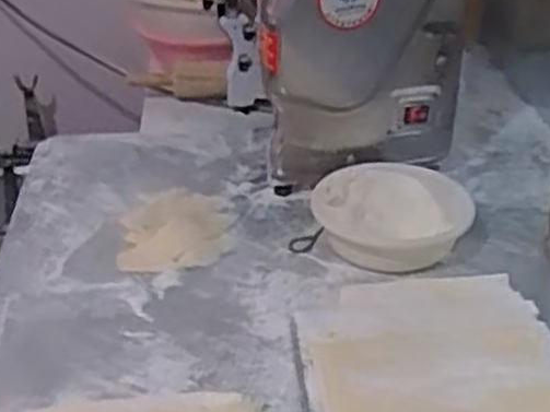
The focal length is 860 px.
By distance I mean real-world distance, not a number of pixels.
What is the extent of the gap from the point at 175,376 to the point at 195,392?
3.5cm

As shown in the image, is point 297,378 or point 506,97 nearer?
point 297,378

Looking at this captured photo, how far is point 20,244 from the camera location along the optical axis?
108.6cm

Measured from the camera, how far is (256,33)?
41.08 inches

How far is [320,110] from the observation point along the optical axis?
111.9 cm

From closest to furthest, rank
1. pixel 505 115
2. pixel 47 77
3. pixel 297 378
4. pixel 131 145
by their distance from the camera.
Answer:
pixel 297 378 → pixel 131 145 → pixel 505 115 → pixel 47 77

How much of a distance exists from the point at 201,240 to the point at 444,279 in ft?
0.995

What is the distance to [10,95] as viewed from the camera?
5.659 ft

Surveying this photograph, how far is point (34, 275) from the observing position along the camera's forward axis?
3.378 feet

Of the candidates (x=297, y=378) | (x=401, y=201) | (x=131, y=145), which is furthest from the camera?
(x=131, y=145)

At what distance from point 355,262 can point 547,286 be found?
22.8 centimetres

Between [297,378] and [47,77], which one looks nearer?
[297,378]

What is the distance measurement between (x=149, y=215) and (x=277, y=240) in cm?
17.3

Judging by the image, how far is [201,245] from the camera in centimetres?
108.0

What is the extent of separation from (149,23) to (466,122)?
1.838 ft

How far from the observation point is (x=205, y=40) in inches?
55.98

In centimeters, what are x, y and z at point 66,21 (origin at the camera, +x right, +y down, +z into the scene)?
(-37.8, -33.5, 157.4)

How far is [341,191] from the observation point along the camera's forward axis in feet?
3.521

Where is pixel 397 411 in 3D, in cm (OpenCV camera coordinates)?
(11.3, 19.0, 79.7)

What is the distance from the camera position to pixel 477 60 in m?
1.652

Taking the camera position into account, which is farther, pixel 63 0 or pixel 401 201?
pixel 63 0

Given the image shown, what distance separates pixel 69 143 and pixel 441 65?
56.7 centimetres

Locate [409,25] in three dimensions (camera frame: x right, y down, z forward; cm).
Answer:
(17.9, -24.0, 114.6)
